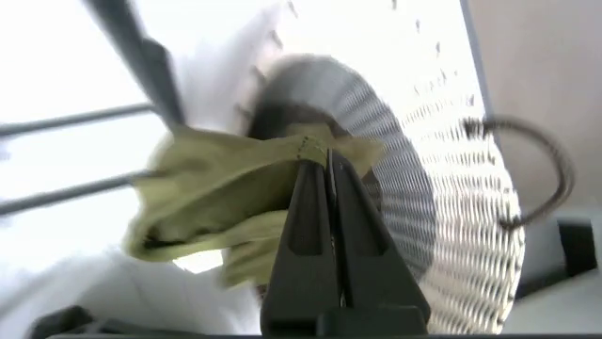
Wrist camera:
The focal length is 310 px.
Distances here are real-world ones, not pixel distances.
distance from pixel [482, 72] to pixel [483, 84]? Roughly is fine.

The estimated distance from pixel [483, 84] to pixel [482, 72] is 38 millimeters.

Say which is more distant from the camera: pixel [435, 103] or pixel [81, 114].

Between pixel [81, 114] and pixel [435, 103], the one that lies farther from the camera is pixel [81, 114].

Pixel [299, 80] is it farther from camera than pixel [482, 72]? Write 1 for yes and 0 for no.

0

